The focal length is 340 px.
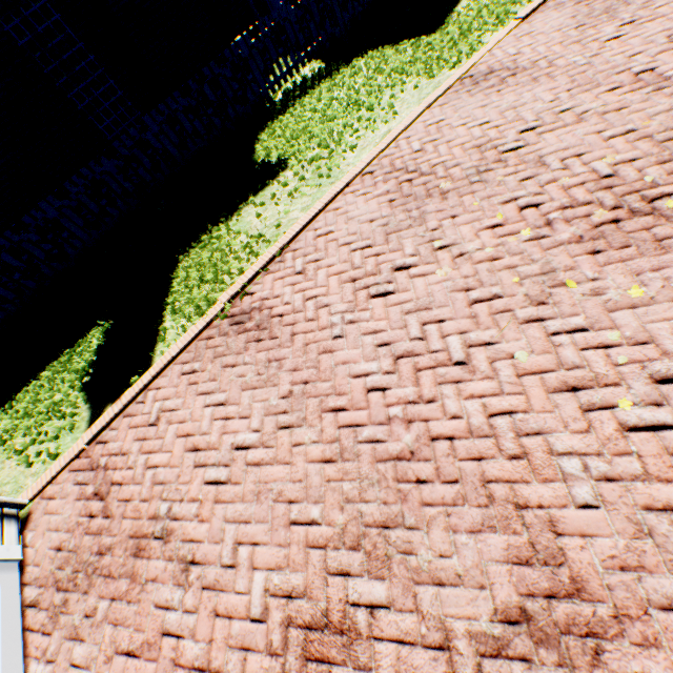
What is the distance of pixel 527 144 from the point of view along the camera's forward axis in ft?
14.1

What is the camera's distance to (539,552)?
2199mm

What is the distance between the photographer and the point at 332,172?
5770mm

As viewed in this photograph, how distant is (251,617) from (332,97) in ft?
28.0

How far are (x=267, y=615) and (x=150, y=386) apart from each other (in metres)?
3.13

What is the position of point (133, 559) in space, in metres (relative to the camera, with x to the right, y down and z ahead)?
(-1.98, 2.17, 3.27)

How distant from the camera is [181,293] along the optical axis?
17.3 feet

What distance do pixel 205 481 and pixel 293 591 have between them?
139 cm

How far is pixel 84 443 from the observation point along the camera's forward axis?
14.1 ft

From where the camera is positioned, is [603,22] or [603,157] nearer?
[603,157]

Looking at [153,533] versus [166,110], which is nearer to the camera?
[153,533]

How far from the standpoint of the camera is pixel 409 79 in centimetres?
652

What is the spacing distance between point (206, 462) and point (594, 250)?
4.37 metres

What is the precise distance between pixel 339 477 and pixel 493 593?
1.33 metres

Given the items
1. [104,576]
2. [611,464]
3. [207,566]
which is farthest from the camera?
[104,576]

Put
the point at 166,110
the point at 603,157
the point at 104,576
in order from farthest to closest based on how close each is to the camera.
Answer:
1. the point at 166,110
2. the point at 603,157
3. the point at 104,576

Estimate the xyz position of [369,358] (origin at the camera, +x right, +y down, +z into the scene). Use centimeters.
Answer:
(34, 22, 347)

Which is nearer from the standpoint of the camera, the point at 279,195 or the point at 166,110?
the point at 279,195

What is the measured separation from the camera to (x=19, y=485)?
4398 millimetres

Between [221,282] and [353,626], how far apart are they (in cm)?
437

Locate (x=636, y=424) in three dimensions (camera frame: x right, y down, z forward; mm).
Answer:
(2107, 616, 2361)

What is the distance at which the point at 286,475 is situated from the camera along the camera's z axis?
3135mm

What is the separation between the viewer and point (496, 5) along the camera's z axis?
718 cm
